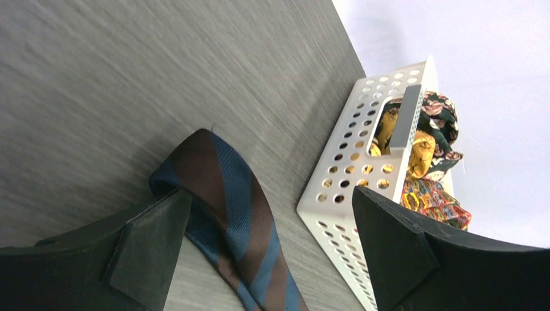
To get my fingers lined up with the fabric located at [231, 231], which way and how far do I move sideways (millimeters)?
Left by 18 mm
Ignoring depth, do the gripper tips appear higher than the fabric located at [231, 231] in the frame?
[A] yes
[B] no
A
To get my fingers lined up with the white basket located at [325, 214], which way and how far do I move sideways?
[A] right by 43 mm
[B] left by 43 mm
A
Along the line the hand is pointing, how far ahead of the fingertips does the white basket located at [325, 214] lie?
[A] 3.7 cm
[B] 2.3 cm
B
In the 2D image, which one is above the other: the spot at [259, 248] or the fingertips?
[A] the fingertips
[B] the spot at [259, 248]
A
